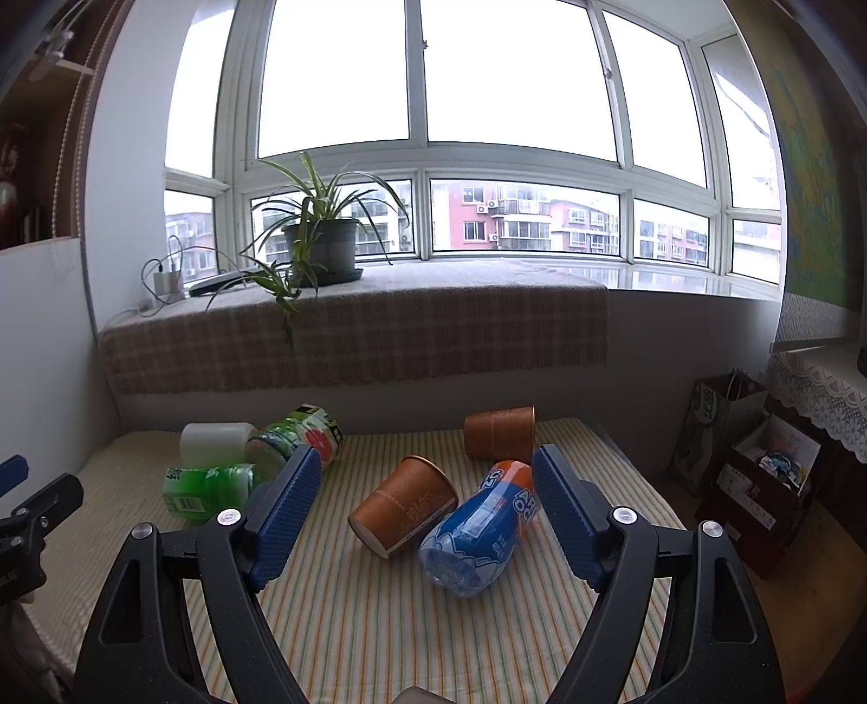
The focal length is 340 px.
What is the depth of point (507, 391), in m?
0.502
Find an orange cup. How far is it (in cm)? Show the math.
Location: (498, 436)
Endpoints: (464, 435), (534, 435)
Apparent size = 534 - 464 = 70 px
Physical size ≈ 8.1 cm
Depth = focal length × physical size / apparent size = 340 × 8.1 / 70 = 39.3 cm
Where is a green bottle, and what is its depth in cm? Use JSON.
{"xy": [194, 495], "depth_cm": 25.4}
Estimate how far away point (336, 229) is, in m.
0.530
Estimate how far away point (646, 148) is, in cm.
102.9
